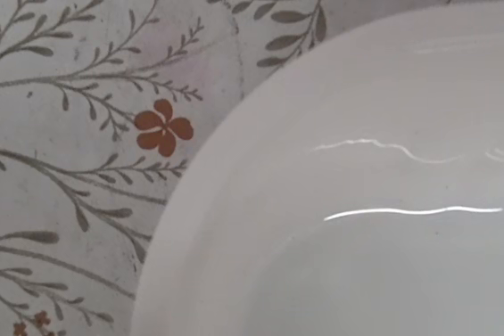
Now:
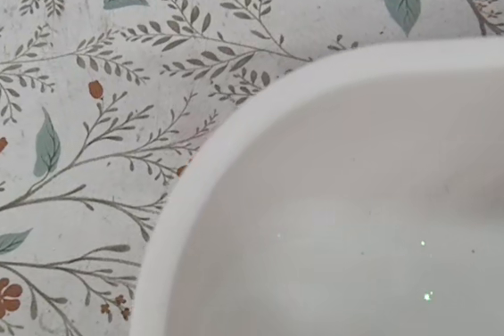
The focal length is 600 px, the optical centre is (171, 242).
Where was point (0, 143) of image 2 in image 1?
out of view
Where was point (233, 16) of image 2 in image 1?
out of view
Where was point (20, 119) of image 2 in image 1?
out of view
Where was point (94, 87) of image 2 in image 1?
out of view
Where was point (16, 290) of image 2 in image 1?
out of view
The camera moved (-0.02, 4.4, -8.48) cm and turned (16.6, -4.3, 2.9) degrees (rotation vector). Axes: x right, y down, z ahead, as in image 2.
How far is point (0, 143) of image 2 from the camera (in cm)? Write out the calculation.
Match in image 1: out of view, so can't triangulate
Estimated depth ≈ 27.4 cm
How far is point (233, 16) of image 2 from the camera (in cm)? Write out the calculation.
Match in image 1: out of view, so can't triangulate
Estimated depth ≈ 27.1 cm
